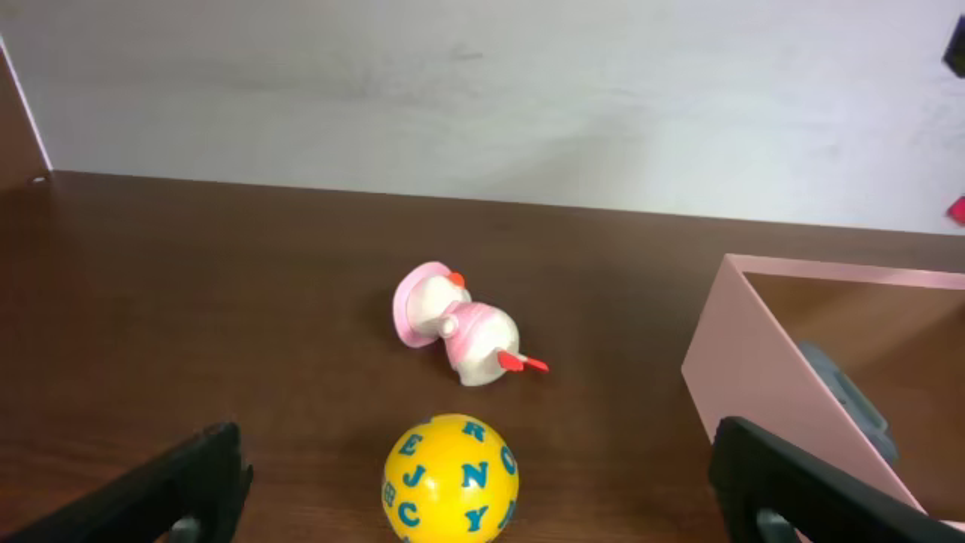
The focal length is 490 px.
Operator: If the camera's view of one object were obstructed by the other after lining them up, which would be doing the obstructing, the pink toy or the yellow ball?
Robot: the yellow ball
Operator: Would a stick that only spans the distance from the camera to the yellow ball be long enough to touch the pink toy from the camera?
Robot: no
Operator: Reading the photo row by row from the bottom, which of the yellow ball or the pink toy would you reach first?
Robot: the yellow ball
